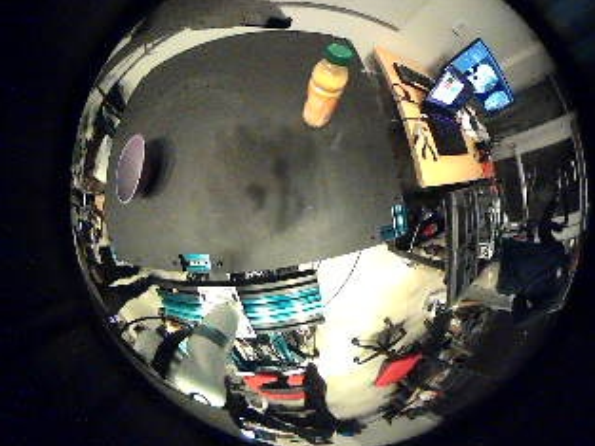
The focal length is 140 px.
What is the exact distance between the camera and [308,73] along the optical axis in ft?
0.974

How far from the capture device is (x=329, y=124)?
31.2 centimetres

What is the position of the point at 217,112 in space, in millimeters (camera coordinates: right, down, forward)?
(-230, -271, 294)

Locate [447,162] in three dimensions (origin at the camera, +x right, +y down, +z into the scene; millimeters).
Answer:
(619, -223, 360)

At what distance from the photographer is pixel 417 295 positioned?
136.9 centimetres

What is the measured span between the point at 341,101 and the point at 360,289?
1494 mm

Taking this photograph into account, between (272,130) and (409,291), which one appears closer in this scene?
(272,130)

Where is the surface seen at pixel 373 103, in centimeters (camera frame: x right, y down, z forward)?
(22.8, -37.1, 31.3)

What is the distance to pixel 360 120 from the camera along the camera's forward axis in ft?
1.033

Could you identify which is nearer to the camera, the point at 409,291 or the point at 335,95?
the point at 335,95

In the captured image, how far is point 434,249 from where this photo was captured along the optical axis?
1.062 meters

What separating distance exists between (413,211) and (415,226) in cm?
14.1

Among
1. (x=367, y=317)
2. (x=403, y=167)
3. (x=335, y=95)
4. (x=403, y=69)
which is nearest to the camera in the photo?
(x=335, y=95)

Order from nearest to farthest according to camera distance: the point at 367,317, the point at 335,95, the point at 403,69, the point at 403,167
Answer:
the point at 335,95, the point at 403,69, the point at 403,167, the point at 367,317

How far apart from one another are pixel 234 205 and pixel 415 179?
1.181 metres

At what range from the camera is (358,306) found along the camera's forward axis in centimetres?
131.7

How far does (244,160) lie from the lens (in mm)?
307

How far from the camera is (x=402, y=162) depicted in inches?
34.36

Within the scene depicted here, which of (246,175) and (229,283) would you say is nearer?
(246,175)

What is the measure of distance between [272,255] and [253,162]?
0.686 feet

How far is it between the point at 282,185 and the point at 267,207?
0.060 meters

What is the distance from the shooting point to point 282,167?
1.028 feet

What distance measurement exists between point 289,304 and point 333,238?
268mm
